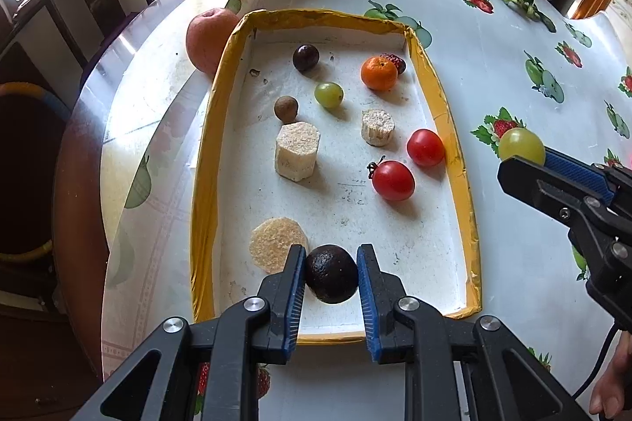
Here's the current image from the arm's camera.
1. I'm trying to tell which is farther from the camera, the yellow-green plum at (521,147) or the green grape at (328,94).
The green grape.
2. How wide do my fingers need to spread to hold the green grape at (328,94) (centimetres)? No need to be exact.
3 cm.
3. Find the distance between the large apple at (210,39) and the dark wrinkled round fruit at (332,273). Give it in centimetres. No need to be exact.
25 cm.
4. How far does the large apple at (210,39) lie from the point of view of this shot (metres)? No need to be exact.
0.22 m.
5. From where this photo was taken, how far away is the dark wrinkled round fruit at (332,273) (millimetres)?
110 mm.
